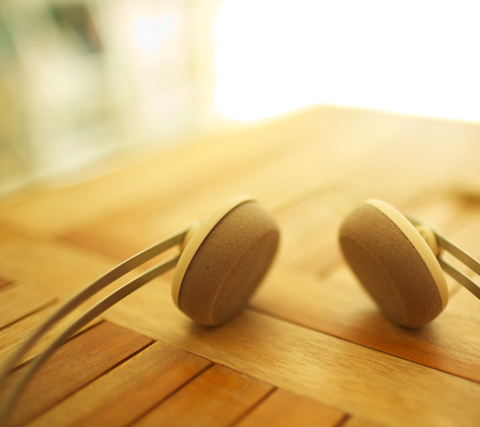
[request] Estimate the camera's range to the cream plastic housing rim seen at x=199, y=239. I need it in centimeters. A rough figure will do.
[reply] approximately 30 cm
